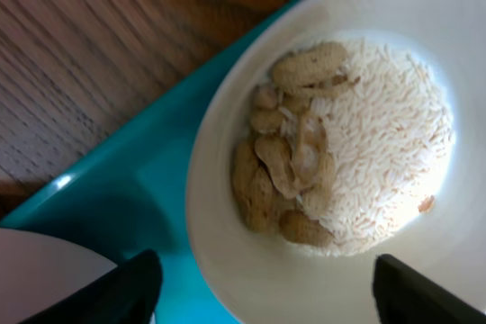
**If the image were cropped to keep only x < width / 2, would the part of the teal tray at [110, 207] be cut out?
A. yes
B. no**
B

**If someone blew on the teal tray at [110, 207] from the side facing away from the middle of the photo, which way would it drift in the image, right or left?
A. left
B. right**
B

